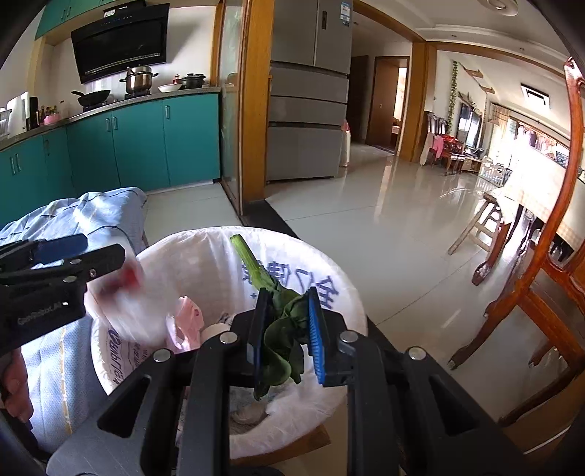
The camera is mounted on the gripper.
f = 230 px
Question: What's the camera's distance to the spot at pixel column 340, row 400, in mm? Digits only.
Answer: 131

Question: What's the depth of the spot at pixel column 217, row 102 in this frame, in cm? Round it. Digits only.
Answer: 142

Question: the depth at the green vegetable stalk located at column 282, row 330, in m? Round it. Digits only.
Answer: 0.10

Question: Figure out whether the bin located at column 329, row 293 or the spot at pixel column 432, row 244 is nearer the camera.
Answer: bin located at column 329, row 293

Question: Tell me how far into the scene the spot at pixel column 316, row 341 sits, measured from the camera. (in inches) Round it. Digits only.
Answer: 3

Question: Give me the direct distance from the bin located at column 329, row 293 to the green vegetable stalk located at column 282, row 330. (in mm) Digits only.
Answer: 165

